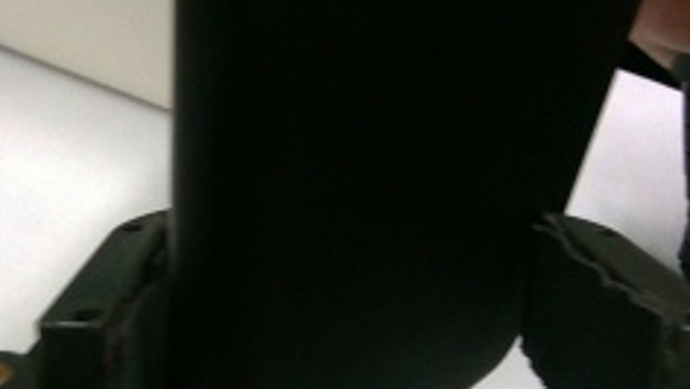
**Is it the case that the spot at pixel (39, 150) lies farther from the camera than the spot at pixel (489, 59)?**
yep

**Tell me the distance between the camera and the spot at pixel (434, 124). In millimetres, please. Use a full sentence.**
Along the camera's viewing axis, the spot at pixel (434, 124) is 91 mm out.

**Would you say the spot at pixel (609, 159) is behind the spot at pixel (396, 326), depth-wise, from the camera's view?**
yep

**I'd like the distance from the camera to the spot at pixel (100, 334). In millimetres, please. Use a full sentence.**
The spot at pixel (100, 334) appears at a camera distance of 67 mm.

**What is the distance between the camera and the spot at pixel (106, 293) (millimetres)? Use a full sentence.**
Along the camera's viewing axis, the spot at pixel (106, 293) is 74 mm out.

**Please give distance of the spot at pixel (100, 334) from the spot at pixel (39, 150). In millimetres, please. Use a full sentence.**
The spot at pixel (39, 150) lies at a distance from the spot at pixel (100, 334) of about 250 mm.

